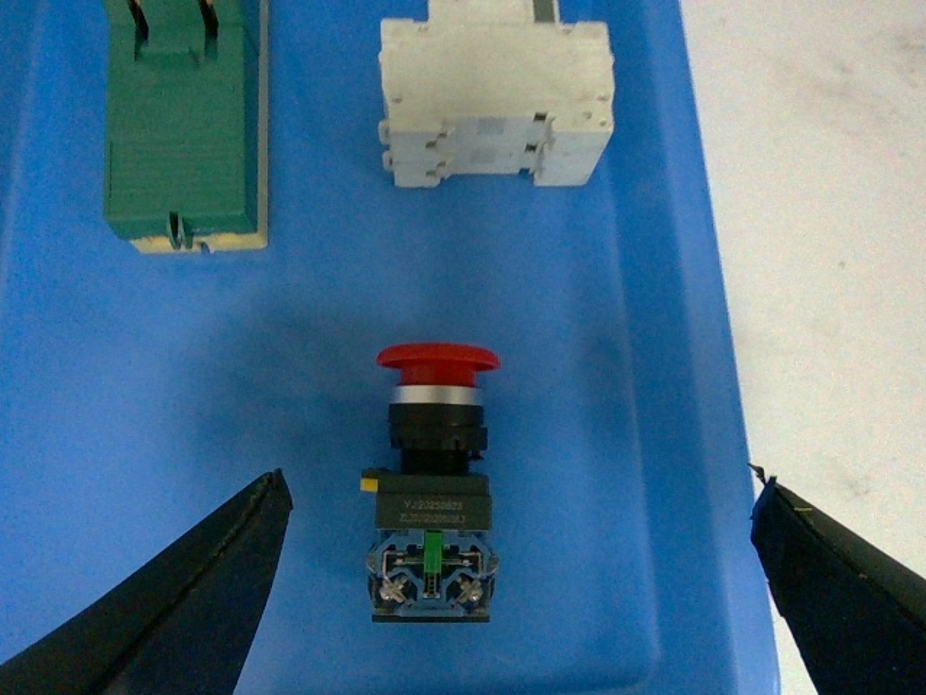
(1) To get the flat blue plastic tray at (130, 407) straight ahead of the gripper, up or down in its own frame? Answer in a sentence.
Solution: To aim directly at the flat blue plastic tray at (130, 407), the end effector must shift, in its own frame, down.
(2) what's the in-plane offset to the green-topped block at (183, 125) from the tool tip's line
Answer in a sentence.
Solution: The offset is 9.4 cm to the left and 4.3 cm up.
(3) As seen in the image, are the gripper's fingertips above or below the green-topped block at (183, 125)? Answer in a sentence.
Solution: The gripper's fingertips appear below the green-topped block at (183, 125) in the image.
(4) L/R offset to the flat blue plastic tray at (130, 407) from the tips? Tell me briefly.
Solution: Should be 11.6 cm to the left.
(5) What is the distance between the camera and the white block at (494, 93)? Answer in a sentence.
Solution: It's about 17.8 cm away.
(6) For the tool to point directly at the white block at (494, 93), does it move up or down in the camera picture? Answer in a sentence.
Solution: Shift up.
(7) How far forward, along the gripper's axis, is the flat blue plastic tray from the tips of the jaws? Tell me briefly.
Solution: 7.6 cm or so.
